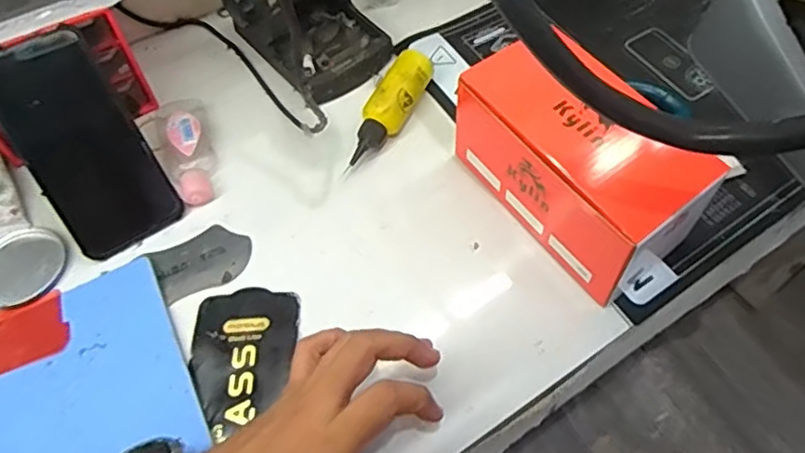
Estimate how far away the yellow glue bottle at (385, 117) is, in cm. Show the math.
Edge pixels: (420, 51), (349, 171)
Real span ≈ 12.0 cm
Span in the image = sqrt((420 - 349)^2 + (171 - 51)^2) = 139 px
Focal length ≈ 630 px
Distance = focal length * real span / span in the image = 630 * 12.0 / 139 = 54.4 cm
